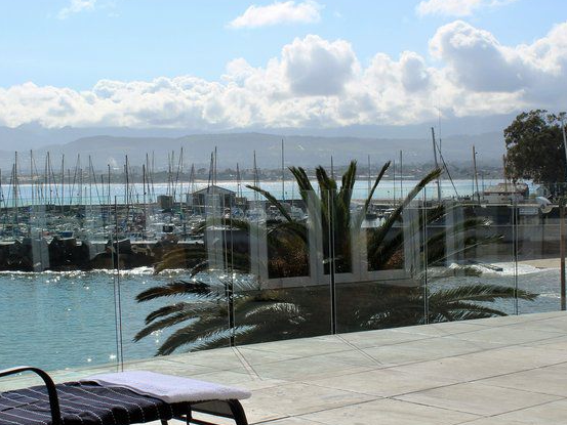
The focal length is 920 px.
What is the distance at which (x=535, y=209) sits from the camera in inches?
406

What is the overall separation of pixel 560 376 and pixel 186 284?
3.13 metres

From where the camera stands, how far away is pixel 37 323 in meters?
6.47

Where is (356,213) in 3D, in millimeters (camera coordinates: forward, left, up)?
(9122, -718, -10)

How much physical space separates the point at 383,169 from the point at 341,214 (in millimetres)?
2613

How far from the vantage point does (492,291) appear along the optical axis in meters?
9.95

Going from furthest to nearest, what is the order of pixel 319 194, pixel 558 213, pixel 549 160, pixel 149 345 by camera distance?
pixel 549 160, pixel 558 213, pixel 319 194, pixel 149 345

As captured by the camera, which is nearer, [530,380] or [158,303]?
[530,380]

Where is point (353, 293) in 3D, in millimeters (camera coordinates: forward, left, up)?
(8984, -677, -786)

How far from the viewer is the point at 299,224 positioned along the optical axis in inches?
346

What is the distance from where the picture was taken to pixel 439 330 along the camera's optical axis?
28.2ft

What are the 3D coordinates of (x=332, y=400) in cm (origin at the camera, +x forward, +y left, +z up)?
(554, -29, -113)

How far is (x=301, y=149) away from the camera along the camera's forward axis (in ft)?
258

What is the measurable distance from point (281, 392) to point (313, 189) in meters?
3.60

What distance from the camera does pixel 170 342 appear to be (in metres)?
7.35

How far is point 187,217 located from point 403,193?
3045mm

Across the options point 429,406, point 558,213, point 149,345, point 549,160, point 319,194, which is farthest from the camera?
point 549,160

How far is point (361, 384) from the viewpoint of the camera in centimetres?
605

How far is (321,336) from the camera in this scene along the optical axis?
8.45 m

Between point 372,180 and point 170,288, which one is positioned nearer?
point 170,288

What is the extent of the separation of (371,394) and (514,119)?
5090 cm

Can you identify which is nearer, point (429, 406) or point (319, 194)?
point (429, 406)

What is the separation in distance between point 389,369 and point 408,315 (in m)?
2.62
